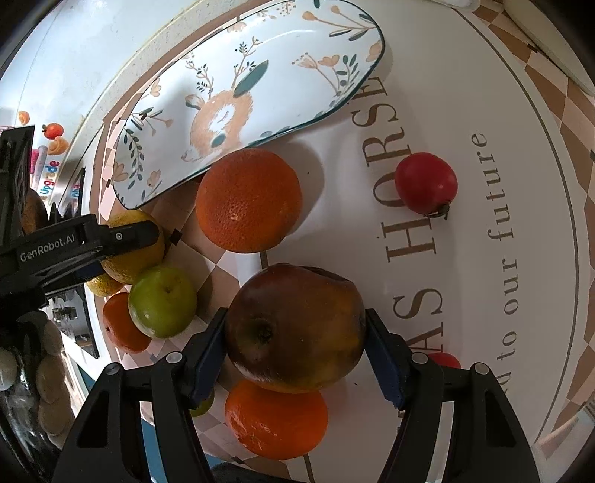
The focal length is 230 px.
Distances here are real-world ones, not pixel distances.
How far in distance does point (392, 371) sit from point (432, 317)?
0.059 m

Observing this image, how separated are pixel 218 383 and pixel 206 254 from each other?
0.112 metres

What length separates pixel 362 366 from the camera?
12.4 cm

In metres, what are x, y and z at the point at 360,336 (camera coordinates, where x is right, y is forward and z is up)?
(0.027, 0.089, -0.035)

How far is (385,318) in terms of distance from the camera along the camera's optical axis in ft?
0.392

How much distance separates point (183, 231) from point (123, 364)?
0.853ft

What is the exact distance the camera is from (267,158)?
0.330 feet

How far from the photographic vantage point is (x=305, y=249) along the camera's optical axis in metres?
0.136

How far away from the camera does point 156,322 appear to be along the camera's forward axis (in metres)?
0.131

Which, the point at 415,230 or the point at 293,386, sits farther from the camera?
the point at 415,230

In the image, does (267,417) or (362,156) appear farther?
(362,156)

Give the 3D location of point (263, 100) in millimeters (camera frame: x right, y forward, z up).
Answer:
(-23, 137, 108)

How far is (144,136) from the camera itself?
0.191 m

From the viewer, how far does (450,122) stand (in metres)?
0.100

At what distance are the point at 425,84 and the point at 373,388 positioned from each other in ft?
0.656

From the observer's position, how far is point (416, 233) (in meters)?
0.113

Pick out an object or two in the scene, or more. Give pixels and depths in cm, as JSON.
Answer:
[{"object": "orange", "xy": [248, 199], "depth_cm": 9.4}]

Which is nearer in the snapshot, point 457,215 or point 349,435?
point 457,215
